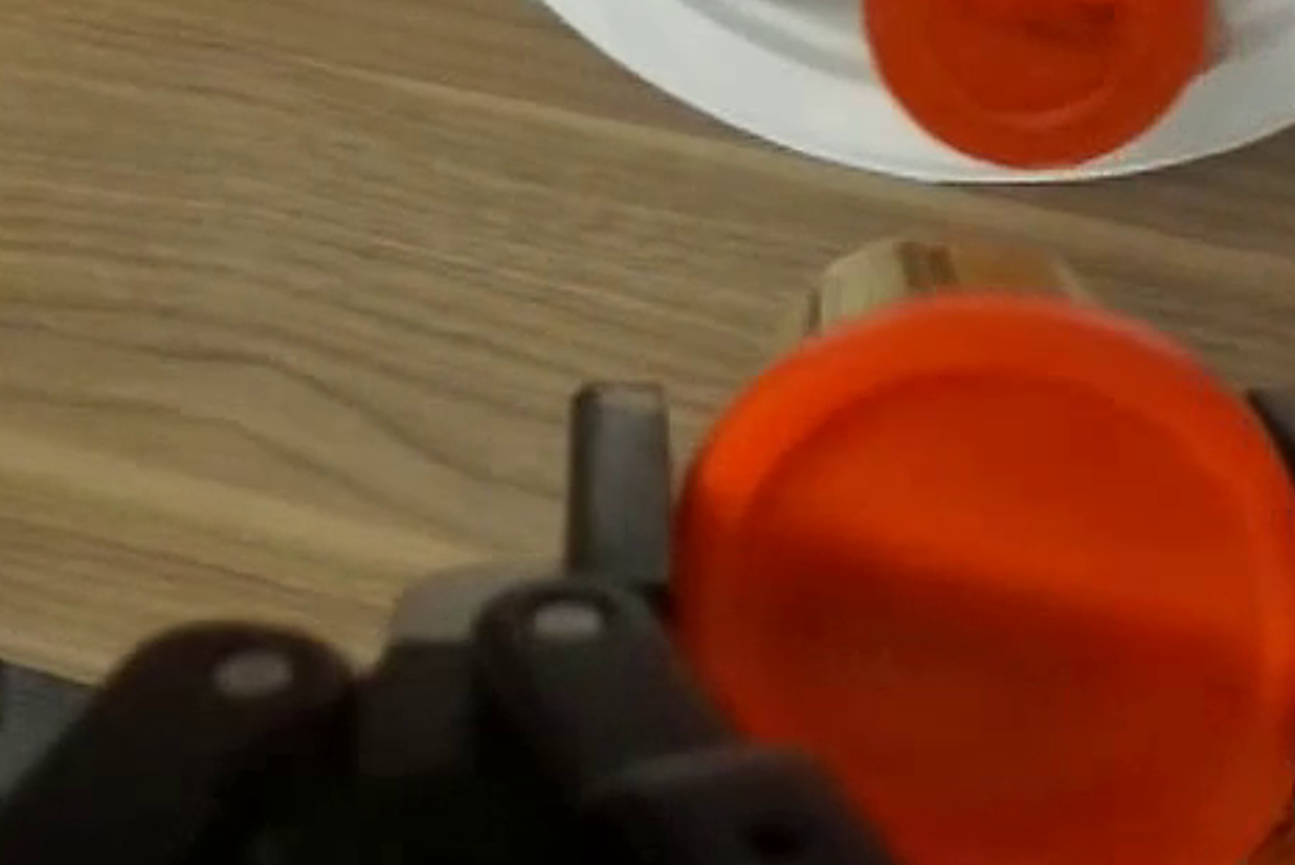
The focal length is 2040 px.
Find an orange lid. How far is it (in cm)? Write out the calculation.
Pixel: (993, 585)
Edges: (777, 368), (1277, 826)
Size in pixels = √((1277 − 777)² + (826 − 368)²) = 678 px
Actual size ≈ 4.9 cm
Distance = focal length × actual size / size in pixels = 2040 × 4.9 / 678 = 14.7 cm
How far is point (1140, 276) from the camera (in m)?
0.380
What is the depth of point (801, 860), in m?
0.095
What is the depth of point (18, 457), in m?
0.474
